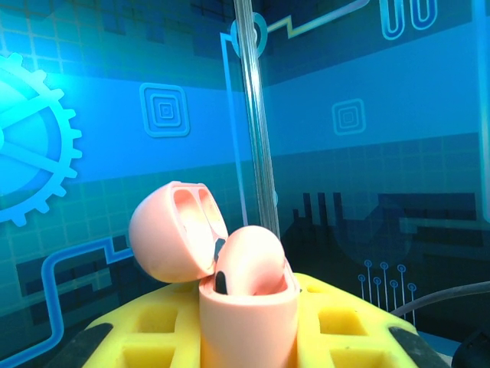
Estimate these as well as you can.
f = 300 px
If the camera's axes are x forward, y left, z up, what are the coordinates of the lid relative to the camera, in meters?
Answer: (0.063, 0.014, -0.009)
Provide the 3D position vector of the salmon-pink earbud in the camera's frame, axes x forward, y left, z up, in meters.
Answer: (0.064, -0.001, -0.017)
